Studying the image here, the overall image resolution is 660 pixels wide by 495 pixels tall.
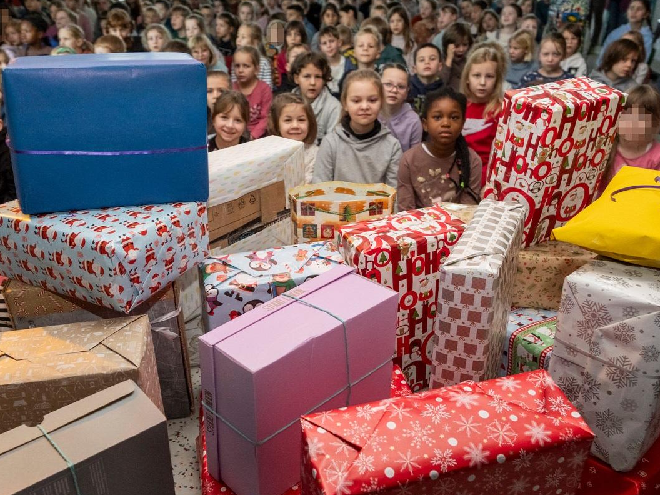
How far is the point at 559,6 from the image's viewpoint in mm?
8034

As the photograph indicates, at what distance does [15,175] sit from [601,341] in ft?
4.82

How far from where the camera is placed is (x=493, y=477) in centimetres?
102

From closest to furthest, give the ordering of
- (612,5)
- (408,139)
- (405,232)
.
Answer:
1. (405,232)
2. (408,139)
3. (612,5)

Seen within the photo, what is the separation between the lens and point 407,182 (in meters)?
2.54

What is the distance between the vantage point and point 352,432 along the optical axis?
40.0 inches

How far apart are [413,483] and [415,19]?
8.38 m

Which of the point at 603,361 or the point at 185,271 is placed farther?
the point at 185,271

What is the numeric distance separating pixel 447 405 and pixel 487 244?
1.72ft

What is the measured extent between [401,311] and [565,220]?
0.65 meters

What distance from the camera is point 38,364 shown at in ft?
4.21

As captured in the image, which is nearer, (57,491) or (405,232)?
(57,491)

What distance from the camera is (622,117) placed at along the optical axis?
2183 mm

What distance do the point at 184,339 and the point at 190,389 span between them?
0.59 feet

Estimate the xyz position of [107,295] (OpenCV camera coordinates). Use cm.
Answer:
(-55, 12, 140)

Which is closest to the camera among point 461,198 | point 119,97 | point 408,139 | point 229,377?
point 229,377

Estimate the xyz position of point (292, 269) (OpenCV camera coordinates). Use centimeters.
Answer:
(-11, 6, 163)

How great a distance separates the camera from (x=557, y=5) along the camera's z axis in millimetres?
8081

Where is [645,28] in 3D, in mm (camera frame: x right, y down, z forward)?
(3236, -2253, 6056)

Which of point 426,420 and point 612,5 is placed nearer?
point 426,420

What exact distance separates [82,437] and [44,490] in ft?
0.35

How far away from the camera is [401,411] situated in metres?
1.08

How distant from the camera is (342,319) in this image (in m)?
1.25
